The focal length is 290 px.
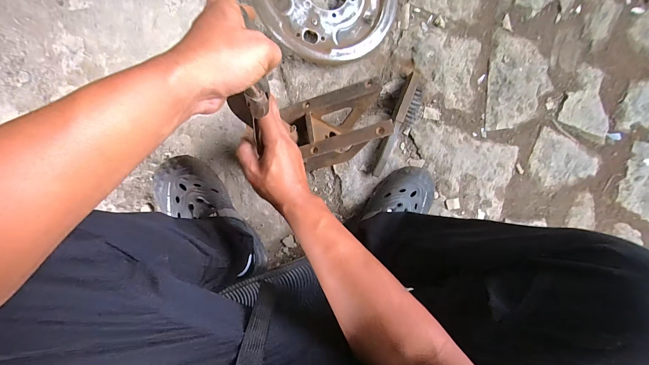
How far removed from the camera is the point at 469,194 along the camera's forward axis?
0.662m

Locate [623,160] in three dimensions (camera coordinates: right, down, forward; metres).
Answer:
(0.721, -0.054, 0.707)

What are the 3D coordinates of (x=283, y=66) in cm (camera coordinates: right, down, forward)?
(-8.7, -24.7, 62.1)

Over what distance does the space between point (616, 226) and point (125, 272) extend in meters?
1.002

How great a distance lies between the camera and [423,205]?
0.599 meters

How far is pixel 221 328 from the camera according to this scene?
0.964 feet

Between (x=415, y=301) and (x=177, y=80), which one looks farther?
(x=415, y=301)

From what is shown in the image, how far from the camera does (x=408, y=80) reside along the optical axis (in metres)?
0.625

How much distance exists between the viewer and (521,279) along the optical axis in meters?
0.290

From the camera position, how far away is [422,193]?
1.944 ft

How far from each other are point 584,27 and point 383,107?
0.525 metres

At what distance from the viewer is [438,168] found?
2.137 feet

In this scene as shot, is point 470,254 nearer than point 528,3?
Yes

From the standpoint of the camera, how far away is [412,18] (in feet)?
2.145

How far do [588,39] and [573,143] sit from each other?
249 millimetres

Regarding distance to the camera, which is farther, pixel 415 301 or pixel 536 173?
pixel 536 173

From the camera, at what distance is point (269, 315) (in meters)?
0.345

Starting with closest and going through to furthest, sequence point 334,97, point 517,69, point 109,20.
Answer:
point 334,97 → point 109,20 → point 517,69

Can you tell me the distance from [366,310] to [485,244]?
0.157 metres

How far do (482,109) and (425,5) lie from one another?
0.870 feet

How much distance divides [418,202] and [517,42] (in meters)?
0.447

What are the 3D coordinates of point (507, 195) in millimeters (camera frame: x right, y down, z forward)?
(427, 31, 683)

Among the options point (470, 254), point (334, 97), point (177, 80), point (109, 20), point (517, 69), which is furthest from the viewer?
point (517, 69)
